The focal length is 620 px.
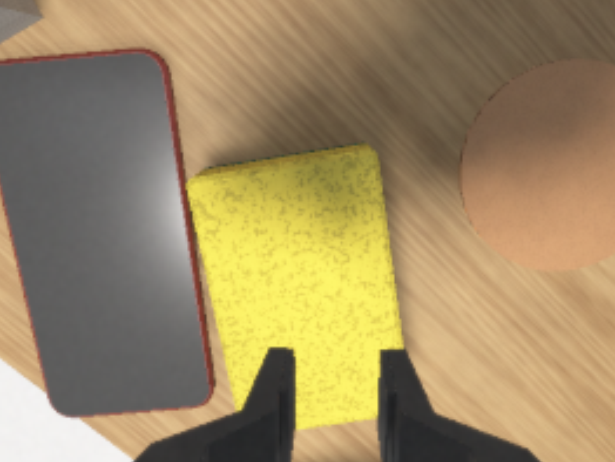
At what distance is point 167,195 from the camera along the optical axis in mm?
252

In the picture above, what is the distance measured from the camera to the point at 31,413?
284 millimetres

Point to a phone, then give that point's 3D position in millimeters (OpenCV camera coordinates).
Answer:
(102, 228), at (-84, 0, 255)

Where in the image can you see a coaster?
(566, 165)

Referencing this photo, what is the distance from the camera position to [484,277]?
10.52 inches

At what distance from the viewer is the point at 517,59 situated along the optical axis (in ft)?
0.81

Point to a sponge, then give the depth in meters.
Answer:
(301,273), 0.235 meters

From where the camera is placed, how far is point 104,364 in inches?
10.59

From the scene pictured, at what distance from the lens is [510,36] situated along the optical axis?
0.803ft

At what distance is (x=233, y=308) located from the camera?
0.783 ft
